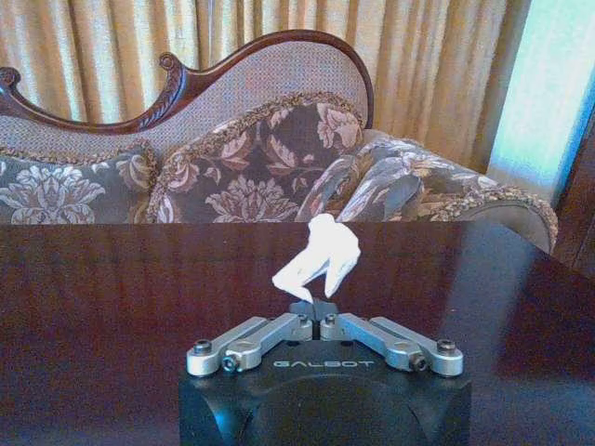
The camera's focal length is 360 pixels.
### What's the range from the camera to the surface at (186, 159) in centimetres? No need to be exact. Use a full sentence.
In camera coordinates, the surface at (186, 159) has a depth of 121 centimetres.

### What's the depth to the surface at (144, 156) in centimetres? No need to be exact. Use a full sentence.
In this image, the depth of the surface at (144, 156) is roughly 126 centimetres.

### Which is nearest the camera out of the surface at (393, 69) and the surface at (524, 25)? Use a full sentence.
Looking at the surface at (393, 69) and the surface at (524, 25), what sits nearer the lens is the surface at (524, 25).

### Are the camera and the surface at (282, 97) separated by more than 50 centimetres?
yep

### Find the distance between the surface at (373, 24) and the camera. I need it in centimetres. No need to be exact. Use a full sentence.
Relative to the camera, the surface at (373, 24) sits at a depth of 188 centimetres.

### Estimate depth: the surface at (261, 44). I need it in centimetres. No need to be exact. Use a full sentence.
The distance from the camera to the surface at (261, 44) is 137 centimetres.

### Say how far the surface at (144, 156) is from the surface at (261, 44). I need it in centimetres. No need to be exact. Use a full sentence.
The estimated distance from the surface at (261, 44) to the surface at (144, 156) is 61 centimetres.

